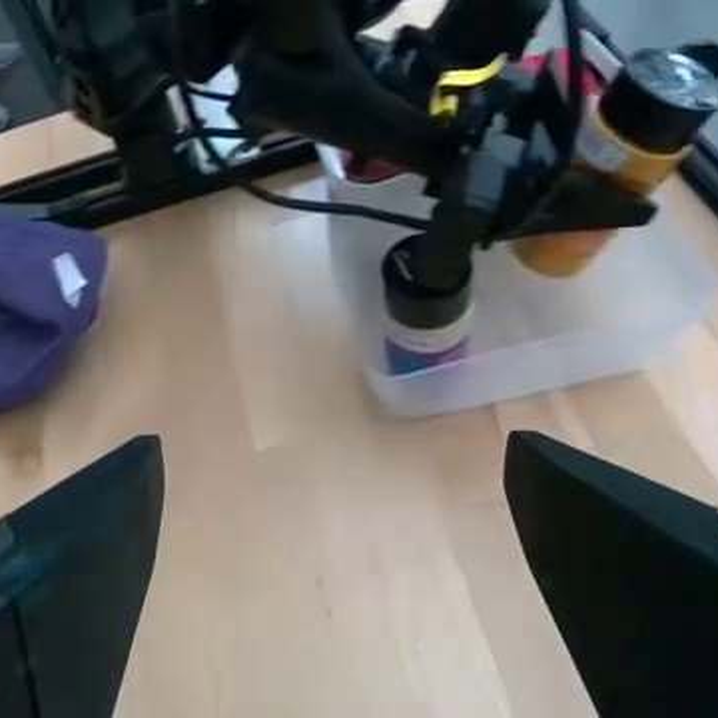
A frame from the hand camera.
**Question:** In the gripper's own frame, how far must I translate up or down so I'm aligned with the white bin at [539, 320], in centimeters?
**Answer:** Down by 7.2cm.

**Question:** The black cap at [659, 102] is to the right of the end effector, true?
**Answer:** Yes.

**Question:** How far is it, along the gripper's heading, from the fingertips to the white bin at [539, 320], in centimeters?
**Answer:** 30.8cm.

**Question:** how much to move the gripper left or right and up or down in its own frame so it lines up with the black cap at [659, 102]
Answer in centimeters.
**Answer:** Right by 14.7cm, up by 6.0cm.

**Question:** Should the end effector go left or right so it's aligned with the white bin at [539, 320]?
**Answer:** Right.

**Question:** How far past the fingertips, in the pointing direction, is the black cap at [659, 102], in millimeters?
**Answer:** 181mm.

